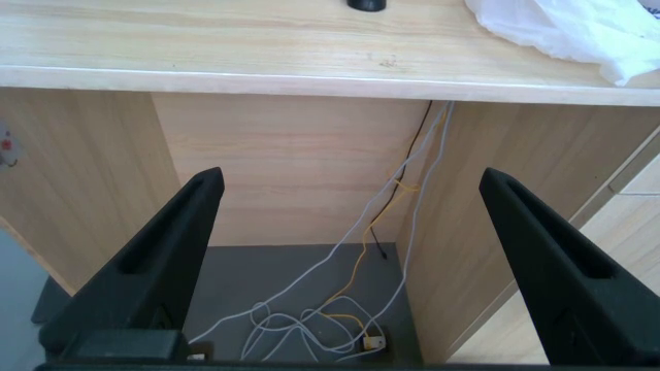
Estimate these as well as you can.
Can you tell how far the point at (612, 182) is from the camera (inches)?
The camera is 17.8 inches from the point at (612, 182).
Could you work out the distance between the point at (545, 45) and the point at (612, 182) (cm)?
I'd say 23.3 centimetres.
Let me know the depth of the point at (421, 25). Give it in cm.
The point at (421, 25) sits about 40.0 centimetres away.
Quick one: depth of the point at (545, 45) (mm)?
351 millimetres.
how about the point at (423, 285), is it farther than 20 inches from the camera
Yes.
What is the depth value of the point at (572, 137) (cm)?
The point at (572, 137) sits about 50.0 centimetres away.
